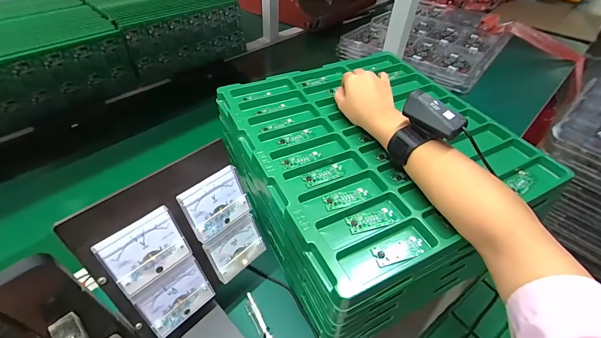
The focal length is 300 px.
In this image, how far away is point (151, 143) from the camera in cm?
61.6

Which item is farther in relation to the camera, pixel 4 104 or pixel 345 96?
pixel 4 104

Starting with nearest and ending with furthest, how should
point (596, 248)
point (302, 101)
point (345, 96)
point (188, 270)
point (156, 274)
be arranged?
point (156, 274) → point (188, 270) → point (345, 96) → point (302, 101) → point (596, 248)

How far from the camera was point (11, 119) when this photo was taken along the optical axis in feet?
1.849

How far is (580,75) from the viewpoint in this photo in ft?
3.187

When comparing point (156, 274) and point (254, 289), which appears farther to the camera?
point (254, 289)

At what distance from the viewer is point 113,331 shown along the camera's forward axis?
0.861 ft

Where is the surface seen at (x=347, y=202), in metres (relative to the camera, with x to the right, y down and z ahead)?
(0.057, 0.040, 0.367)

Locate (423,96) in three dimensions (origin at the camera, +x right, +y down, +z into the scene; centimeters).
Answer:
(14.4, -8.5, 35.4)

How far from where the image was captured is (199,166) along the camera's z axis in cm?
29.9

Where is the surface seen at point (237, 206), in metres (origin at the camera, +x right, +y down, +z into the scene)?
(-0.068, 0.041, 0.326)

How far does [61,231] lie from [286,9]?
1.015 meters

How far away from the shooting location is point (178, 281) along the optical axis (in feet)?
0.995

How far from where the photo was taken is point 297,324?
0.384 m

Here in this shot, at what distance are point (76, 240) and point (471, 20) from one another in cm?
133.8

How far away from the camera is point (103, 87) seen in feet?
2.165

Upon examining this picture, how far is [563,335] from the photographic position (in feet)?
0.705

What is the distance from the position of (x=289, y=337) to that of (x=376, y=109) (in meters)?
0.318

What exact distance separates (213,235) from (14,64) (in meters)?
0.530

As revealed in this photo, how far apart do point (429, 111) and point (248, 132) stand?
240mm

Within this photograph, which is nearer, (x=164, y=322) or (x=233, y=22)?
(x=164, y=322)

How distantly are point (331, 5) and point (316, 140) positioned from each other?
1.106 metres

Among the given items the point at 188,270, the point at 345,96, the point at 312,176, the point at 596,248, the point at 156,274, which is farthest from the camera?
the point at 596,248
